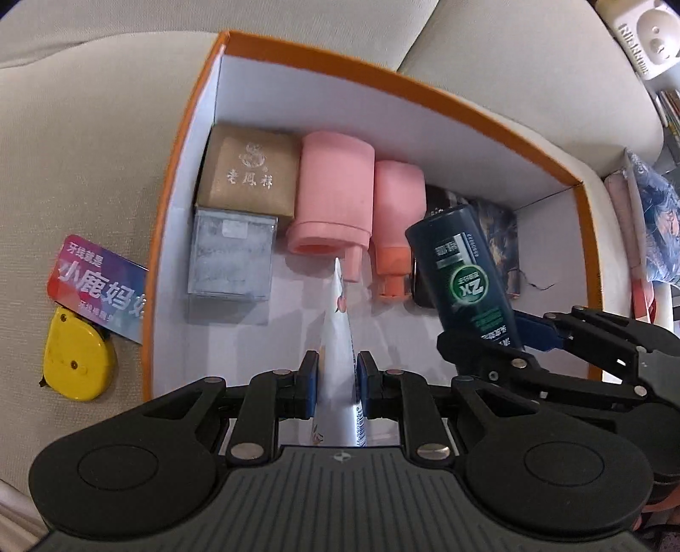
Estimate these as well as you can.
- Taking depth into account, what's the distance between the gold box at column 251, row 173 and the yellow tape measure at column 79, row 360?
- 15.1 cm
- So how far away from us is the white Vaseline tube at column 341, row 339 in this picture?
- 13.5 cm
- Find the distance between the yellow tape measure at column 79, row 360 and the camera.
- 12.8 cm
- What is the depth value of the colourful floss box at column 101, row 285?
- 14.2 cm
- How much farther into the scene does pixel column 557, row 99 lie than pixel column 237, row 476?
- 30.4 cm
